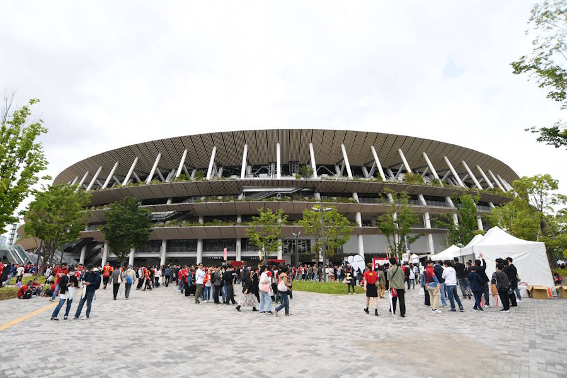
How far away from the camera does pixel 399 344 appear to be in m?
5.76

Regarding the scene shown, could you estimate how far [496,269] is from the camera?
34.0ft

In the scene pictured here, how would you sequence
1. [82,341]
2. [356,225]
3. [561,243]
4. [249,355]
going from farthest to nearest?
[356,225]
[561,243]
[82,341]
[249,355]

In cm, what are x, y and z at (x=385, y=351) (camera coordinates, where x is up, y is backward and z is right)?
(-296, -524, 186)

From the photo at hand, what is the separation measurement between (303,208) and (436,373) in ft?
97.8

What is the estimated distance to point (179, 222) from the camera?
36625 mm

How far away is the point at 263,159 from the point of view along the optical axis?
135 ft

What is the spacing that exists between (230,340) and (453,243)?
3386 cm

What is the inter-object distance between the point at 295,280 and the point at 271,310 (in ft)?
45.3

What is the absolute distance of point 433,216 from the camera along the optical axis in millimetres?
39906

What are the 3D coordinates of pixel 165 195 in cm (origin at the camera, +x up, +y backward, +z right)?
(-87, -3781, -1551)

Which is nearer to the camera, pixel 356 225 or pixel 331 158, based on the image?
pixel 356 225

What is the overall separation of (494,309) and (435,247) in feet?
100

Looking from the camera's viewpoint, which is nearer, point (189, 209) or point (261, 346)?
point (261, 346)

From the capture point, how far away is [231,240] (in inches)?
1510

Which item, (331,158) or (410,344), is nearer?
(410,344)

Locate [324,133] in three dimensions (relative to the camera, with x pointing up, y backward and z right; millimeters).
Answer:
(7290, -37656, 5396)

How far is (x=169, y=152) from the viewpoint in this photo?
40.8 metres

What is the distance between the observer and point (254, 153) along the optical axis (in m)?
40.3

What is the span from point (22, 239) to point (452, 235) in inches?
2278

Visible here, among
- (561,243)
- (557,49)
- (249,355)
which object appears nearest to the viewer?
(249,355)

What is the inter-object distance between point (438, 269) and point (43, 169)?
64.6 feet

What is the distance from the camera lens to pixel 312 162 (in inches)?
1444
